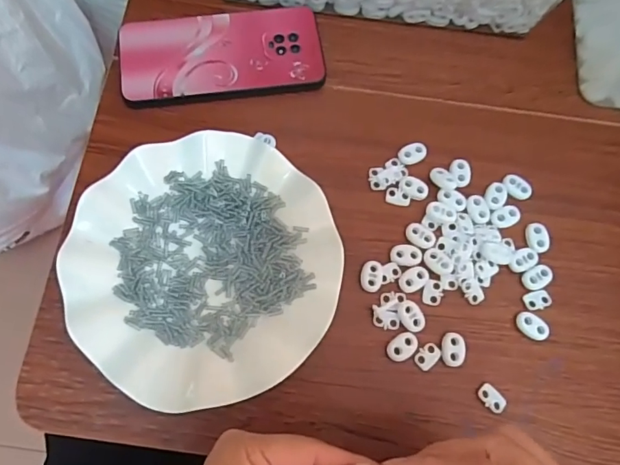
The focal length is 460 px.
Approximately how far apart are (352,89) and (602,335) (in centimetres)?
26.4

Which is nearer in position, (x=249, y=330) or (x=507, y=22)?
(x=249, y=330)

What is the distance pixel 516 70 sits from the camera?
16.25 inches

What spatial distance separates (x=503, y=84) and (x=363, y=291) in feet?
0.720

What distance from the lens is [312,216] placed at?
33.4cm

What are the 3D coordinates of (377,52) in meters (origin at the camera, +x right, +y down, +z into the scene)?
(0.057, -0.155, 0.405)

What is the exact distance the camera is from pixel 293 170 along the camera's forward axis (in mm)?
340

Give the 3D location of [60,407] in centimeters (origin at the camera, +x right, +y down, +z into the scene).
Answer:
(-16.5, 11.5, 29.7)

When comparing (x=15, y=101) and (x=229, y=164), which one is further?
(x=15, y=101)

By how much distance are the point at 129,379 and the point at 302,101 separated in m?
0.249

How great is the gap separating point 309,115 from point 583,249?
237 millimetres

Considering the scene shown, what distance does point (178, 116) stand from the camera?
0.369m

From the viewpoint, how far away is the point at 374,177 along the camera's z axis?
366 mm

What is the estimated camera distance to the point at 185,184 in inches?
13.30

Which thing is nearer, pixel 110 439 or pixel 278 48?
pixel 110 439

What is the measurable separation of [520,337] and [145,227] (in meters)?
0.279

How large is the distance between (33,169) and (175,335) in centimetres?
45.9

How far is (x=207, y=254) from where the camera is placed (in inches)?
13.03

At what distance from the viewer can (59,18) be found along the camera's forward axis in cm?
57.0

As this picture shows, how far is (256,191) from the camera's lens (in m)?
0.340

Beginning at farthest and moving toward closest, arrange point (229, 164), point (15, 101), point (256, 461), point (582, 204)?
point (15, 101)
point (582, 204)
point (229, 164)
point (256, 461)

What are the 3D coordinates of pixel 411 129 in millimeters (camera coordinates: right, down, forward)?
(81, -83, 380)

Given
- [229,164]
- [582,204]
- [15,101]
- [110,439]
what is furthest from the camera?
[15,101]
